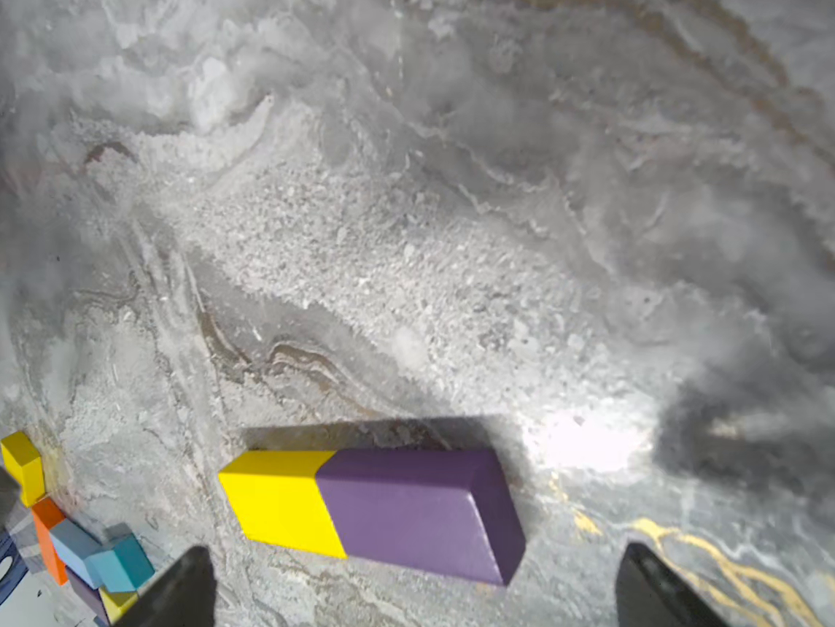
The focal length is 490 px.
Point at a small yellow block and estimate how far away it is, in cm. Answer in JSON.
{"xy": [21, 455], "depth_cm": 37.9}
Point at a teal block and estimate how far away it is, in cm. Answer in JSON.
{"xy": [123, 568], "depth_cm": 31.5}
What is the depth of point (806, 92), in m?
0.080
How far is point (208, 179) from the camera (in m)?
0.167
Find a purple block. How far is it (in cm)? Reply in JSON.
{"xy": [420, 507], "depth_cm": 13.4}
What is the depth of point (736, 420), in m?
0.101
